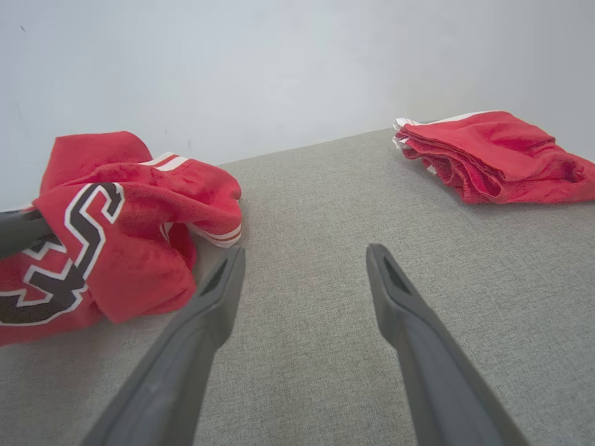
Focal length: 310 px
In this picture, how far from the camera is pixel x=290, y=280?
about 23.0 centimetres
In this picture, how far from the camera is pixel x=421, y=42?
about 58.0 centimetres
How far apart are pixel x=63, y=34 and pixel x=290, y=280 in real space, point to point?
about 60.2 centimetres
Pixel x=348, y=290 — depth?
about 21.4 centimetres
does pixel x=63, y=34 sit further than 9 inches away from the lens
yes
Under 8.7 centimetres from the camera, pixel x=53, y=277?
no
